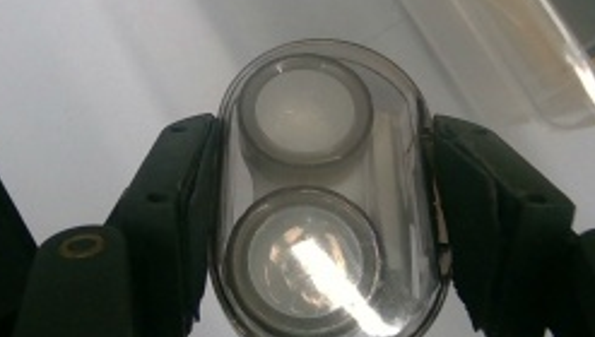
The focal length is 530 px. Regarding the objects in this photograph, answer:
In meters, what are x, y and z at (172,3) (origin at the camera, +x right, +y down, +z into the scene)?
(-0.075, -0.098, 0.305)

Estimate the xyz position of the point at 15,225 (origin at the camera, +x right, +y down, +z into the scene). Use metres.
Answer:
(-0.201, 0.040, 0.368)

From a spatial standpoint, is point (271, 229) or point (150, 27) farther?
point (150, 27)

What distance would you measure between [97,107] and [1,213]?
137 millimetres

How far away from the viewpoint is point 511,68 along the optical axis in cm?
31.4

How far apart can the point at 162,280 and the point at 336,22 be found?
262 millimetres

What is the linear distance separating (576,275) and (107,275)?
0.190ft

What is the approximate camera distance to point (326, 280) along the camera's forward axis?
0.074 meters

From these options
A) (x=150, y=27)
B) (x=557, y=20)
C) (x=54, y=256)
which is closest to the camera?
(x=54, y=256)

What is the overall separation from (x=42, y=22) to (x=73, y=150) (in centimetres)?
7.9

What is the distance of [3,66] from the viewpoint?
0.297 metres

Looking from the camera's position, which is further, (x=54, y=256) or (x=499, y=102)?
(x=499, y=102)

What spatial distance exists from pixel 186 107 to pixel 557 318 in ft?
0.843

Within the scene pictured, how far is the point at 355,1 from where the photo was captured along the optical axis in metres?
0.312

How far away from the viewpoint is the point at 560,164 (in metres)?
0.312

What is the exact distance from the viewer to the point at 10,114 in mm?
296

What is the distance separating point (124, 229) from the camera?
0.233 feet

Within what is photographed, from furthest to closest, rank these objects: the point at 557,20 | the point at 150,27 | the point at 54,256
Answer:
the point at 150,27
the point at 557,20
the point at 54,256

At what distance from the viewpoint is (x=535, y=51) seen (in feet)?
0.980

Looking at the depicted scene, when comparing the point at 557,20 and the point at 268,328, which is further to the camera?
the point at 557,20

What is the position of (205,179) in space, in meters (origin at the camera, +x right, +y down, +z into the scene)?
(-0.015, 0.002, 0.084)

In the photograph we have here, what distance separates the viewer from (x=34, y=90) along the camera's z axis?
0.976 feet
